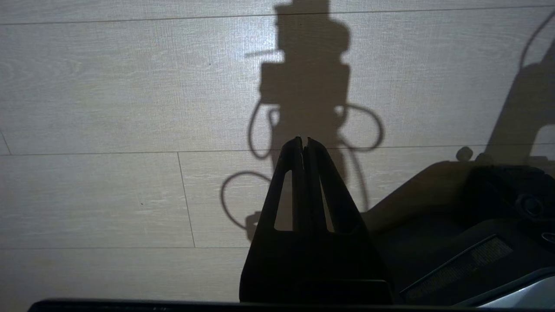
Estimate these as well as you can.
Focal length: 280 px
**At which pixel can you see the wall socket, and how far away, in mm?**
No wall socket in view, so I can't say.

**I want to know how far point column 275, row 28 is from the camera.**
I'd estimate 389 mm.

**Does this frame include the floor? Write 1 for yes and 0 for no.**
1

